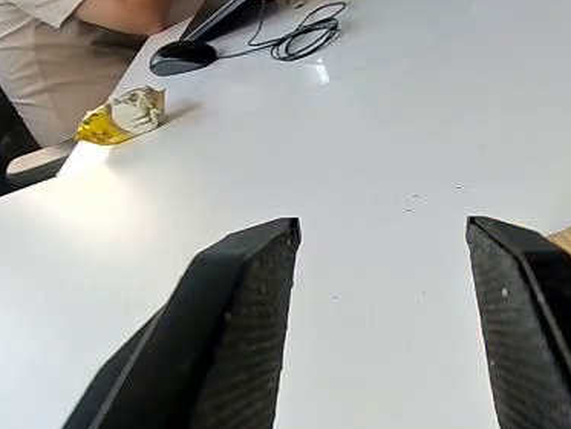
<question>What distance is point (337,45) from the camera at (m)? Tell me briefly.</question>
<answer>The distance from the camera to point (337,45) is 0.631 meters.</answer>
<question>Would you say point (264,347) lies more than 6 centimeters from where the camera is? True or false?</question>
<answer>true</answer>
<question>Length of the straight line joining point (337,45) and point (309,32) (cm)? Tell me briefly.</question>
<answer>Taking depth into account, point (337,45) and point (309,32) are 10.1 centimeters apart.</answer>
